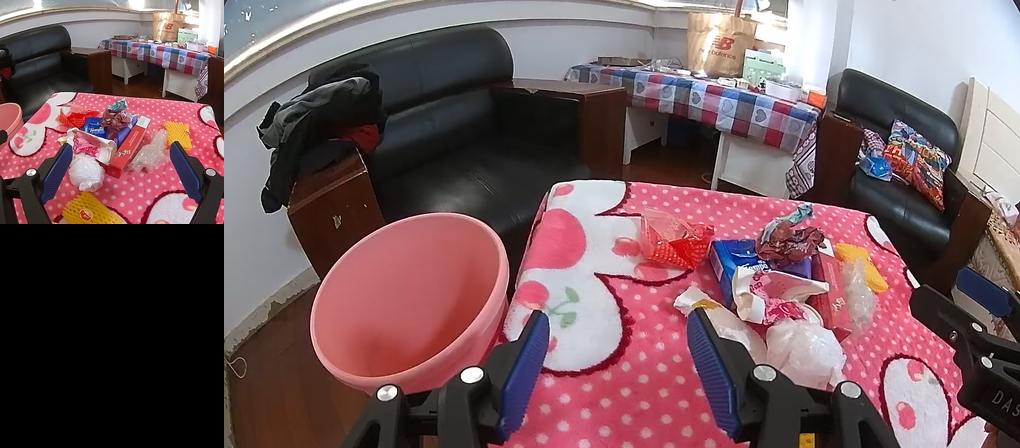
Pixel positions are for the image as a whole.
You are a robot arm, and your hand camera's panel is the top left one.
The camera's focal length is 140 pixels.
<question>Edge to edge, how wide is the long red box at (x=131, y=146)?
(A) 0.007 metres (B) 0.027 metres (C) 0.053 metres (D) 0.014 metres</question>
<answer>(B)</answer>
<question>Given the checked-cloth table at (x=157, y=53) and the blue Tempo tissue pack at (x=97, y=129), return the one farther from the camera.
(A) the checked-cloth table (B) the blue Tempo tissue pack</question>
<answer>(A)</answer>
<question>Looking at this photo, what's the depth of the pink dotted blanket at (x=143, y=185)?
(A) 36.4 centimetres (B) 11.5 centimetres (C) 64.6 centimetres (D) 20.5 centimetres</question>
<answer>(D)</answer>
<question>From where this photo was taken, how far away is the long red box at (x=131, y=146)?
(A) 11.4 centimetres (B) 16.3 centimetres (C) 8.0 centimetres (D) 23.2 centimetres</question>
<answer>(D)</answer>
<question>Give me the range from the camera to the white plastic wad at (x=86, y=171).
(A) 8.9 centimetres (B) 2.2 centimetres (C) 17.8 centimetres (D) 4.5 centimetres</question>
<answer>(C)</answer>
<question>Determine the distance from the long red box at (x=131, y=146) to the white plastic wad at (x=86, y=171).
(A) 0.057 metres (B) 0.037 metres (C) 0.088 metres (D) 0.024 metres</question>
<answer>(C)</answer>
